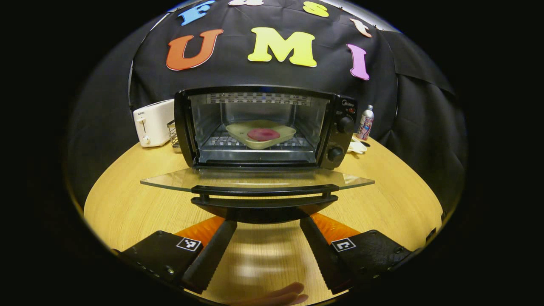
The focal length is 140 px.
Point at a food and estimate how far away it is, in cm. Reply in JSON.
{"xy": [259, 134], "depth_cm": 30.1}
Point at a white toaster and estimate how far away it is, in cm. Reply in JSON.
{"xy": [155, 138], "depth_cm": 31.6}
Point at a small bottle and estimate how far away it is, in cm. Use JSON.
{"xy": [367, 118], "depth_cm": 42.8}
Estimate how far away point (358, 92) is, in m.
0.54
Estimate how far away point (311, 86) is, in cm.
53.0
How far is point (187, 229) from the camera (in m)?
0.09
